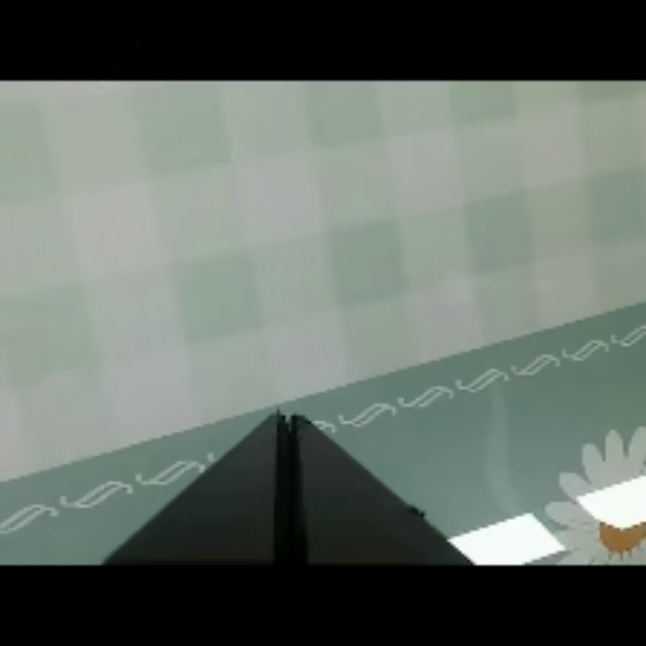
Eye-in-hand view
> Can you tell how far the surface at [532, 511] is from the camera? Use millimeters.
Around 403 mm.
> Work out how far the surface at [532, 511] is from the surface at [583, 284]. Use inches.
Around 5.3 in.
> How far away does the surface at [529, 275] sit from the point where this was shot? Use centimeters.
Around 38.4 cm.
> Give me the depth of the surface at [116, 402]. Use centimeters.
Around 32.2 cm.
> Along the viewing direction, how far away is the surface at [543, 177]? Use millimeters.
Around 378 mm.
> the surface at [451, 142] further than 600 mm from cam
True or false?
False.
